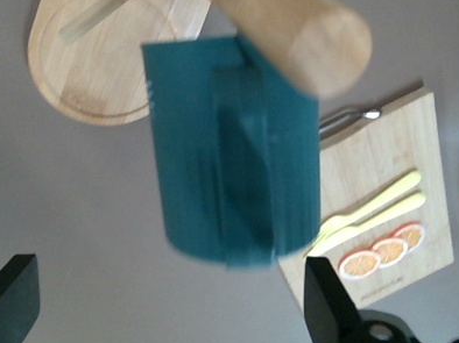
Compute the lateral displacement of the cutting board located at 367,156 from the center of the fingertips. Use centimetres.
Right: 20.5 centimetres.
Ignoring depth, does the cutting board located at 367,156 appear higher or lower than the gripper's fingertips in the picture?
Higher.
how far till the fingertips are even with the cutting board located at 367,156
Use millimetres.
~359 millimetres.
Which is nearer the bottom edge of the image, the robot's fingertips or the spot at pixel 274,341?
The spot at pixel 274,341.
